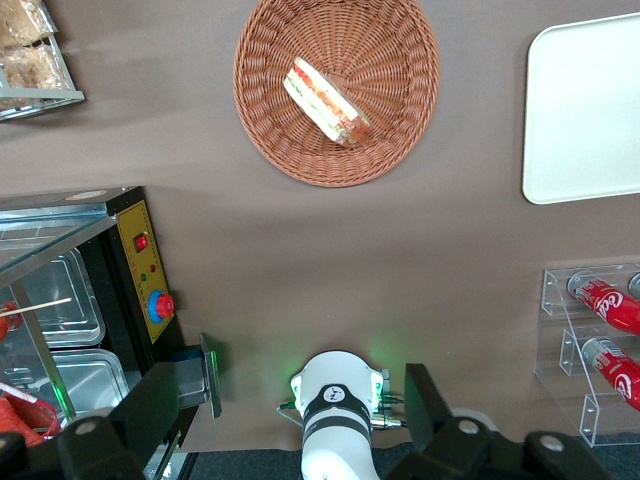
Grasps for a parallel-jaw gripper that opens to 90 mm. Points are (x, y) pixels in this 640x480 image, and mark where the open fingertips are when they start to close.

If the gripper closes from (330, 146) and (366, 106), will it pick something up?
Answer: Yes

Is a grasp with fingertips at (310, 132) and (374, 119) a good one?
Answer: Yes

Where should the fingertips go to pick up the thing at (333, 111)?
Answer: [[314, 131], [355, 96]]

